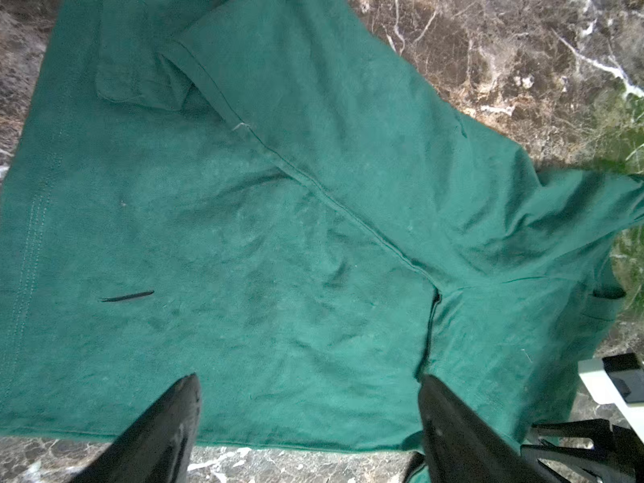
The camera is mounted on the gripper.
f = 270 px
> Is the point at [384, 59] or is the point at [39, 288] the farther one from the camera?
the point at [384, 59]
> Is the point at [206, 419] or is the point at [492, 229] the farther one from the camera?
the point at [492, 229]
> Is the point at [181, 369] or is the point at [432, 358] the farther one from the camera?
the point at [432, 358]
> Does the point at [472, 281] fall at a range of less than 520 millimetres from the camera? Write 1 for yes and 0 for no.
1
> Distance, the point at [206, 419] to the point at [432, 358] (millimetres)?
220 millimetres
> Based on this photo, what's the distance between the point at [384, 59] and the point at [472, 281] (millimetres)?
219 millimetres
